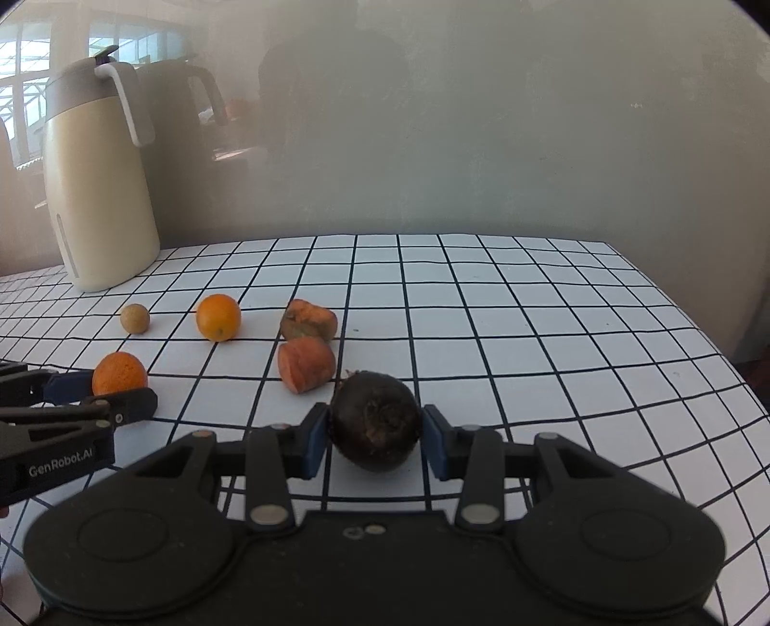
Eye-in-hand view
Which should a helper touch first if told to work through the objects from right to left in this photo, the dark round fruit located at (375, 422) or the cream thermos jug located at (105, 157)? the dark round fruit
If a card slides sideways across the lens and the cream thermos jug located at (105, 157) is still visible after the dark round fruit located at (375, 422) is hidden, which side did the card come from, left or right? right
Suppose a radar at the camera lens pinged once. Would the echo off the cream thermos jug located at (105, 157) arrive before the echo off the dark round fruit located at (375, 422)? no
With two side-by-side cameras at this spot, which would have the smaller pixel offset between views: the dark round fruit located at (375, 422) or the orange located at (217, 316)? the orange
